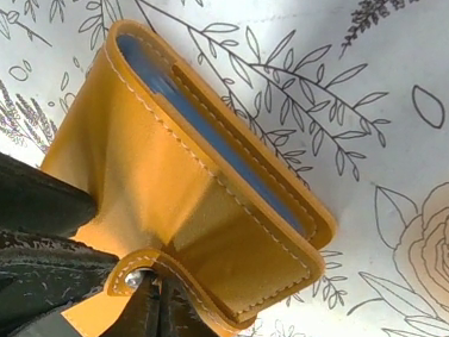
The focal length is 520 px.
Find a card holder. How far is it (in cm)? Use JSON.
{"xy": [210, 218], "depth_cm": 12.8}
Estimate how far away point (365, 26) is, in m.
0.099
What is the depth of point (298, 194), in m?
0.124
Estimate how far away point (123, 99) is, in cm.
12.5
